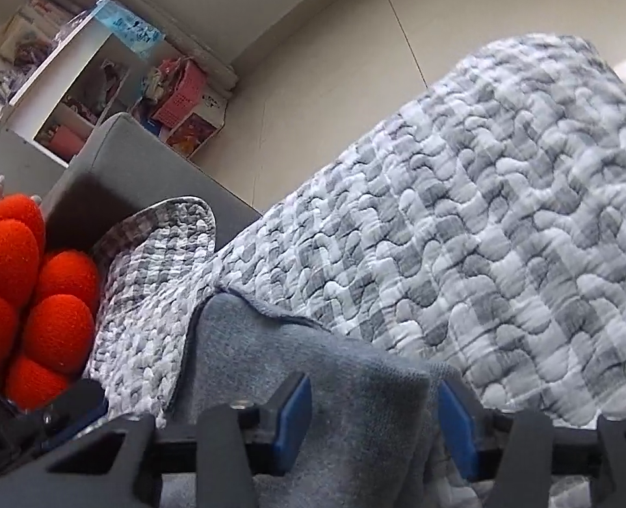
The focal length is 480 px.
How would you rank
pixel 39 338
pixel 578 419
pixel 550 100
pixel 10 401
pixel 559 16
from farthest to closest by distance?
pixel 559 16 → pixel 39 338 → pixel 10 401 → pixel 550 100 → pixel 578 419

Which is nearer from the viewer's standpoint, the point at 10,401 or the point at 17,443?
the point at 17,443

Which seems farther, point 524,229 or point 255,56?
point 255,56

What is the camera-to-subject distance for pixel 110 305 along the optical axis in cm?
63.4

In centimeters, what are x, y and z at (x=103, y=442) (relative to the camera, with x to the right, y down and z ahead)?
(-4.0, 3.4, 7.8)

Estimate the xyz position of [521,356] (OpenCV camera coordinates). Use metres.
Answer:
(0.092, 0.046, 0.198)

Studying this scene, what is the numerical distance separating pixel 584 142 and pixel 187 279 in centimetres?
40.5

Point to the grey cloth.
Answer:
[340, 388]

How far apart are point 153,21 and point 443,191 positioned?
6.121 ft

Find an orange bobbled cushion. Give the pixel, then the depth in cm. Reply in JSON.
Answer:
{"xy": [15, 293], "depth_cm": 57.8}

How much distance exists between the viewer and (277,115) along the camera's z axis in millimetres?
1571

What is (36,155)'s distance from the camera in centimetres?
111.3

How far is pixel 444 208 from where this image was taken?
0.28m

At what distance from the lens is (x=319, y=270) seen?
33.1 cm

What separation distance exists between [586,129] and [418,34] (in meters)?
1.14

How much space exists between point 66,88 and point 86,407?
1377 millimetres

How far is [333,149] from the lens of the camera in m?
1.22

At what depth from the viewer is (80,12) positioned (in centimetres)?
165.0

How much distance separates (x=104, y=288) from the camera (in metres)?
0.70
